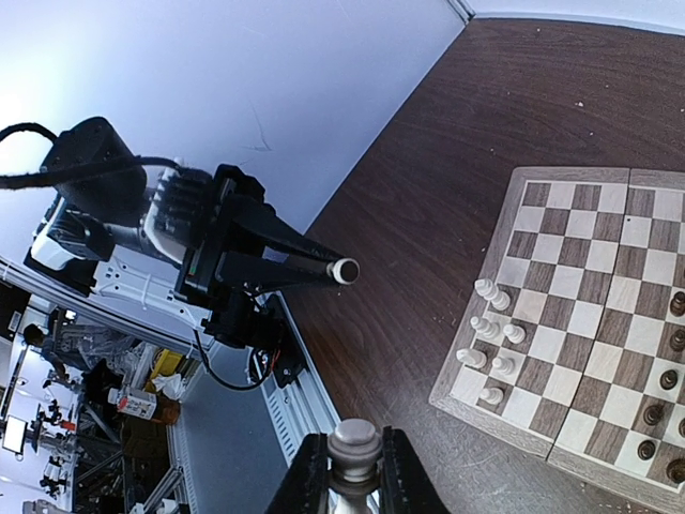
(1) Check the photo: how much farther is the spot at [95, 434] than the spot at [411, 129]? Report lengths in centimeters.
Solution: around 211.5 cm
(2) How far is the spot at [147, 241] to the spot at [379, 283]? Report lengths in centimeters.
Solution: around 33.8 cm
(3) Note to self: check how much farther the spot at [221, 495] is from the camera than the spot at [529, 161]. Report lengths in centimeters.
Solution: around 15.7 cm
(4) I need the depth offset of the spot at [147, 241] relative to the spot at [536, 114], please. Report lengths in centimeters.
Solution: around -17.7 cm
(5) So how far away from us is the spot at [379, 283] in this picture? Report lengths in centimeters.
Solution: around 51.8 cm
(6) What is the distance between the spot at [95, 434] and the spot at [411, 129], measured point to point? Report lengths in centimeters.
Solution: around 395.6 cm
